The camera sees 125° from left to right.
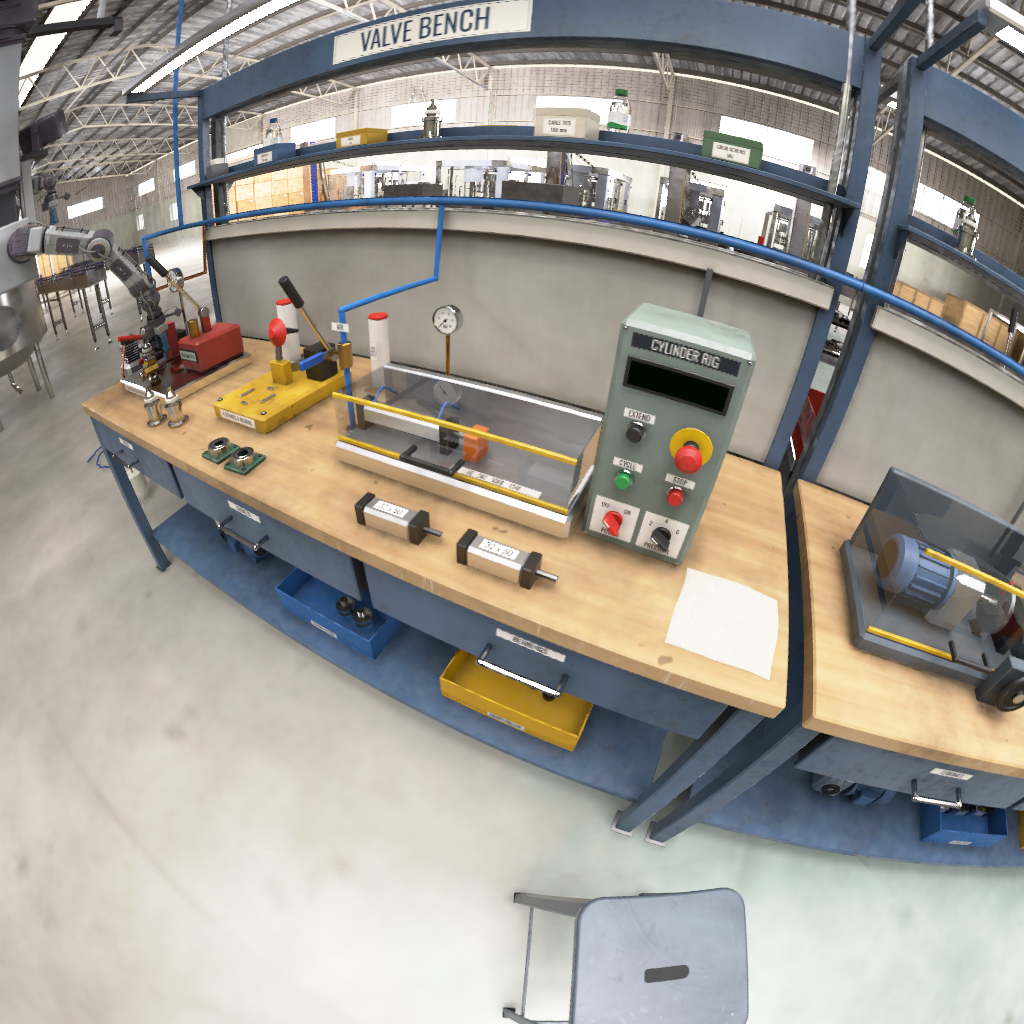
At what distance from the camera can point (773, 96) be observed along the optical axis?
29.420ft

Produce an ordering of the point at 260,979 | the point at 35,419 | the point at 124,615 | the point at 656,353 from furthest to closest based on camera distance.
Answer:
the point at 35,419
the point at 124,615
the point at 260,979
the point at 656,353

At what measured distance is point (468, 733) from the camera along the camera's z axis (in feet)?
3.836

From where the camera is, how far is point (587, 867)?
1.035 metres

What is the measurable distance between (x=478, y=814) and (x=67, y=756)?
152.1cm

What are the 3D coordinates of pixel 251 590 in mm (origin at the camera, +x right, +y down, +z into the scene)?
(-923, 278, 1469)

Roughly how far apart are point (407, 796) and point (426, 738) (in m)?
0.204

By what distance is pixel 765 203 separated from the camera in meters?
11.316

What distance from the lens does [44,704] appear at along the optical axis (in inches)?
42.69

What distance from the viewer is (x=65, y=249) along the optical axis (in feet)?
2.452

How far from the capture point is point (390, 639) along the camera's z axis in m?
1.378

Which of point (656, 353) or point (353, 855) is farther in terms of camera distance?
point (353, 855)

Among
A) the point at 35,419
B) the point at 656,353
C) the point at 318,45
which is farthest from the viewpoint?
the point at 35,419

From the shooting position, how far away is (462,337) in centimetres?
125.7

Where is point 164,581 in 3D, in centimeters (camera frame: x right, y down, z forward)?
(-155.2, 31.0, 167.9)

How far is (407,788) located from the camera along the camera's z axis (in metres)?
1.195

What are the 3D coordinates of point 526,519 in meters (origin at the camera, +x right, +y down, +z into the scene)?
(0.025, 0.013, 0.816)

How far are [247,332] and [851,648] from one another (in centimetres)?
216.6

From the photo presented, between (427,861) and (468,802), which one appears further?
(468,802)

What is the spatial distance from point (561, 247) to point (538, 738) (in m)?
1.260

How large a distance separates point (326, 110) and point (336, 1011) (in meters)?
25.392

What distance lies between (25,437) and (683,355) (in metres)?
5.107

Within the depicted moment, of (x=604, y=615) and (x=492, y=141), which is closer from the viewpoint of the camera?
(x=604, y=615)
